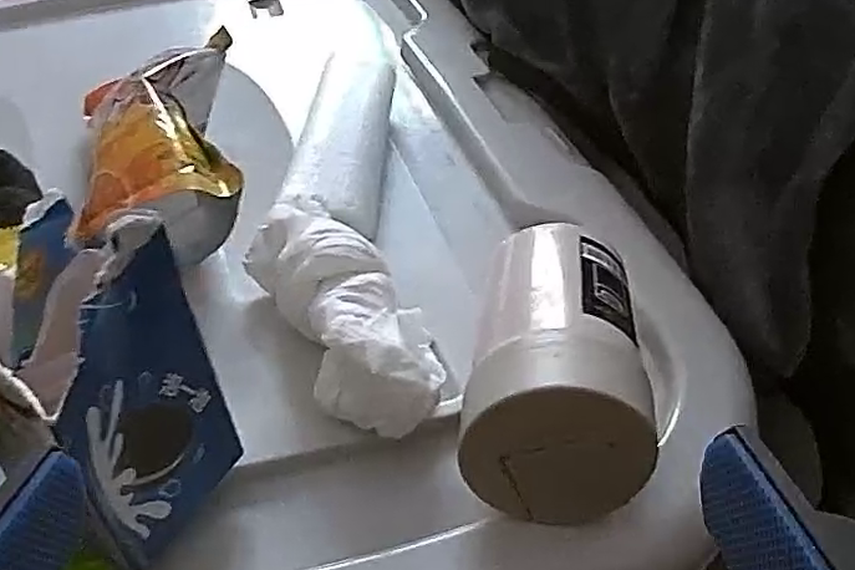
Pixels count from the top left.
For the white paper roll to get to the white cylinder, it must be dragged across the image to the right.
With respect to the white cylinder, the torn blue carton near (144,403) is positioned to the left in the frame.
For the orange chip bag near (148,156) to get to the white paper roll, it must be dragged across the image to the right.
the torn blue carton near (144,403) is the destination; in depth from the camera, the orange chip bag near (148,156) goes closer
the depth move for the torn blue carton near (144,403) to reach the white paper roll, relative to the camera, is farther
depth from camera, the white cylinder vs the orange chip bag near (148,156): closer
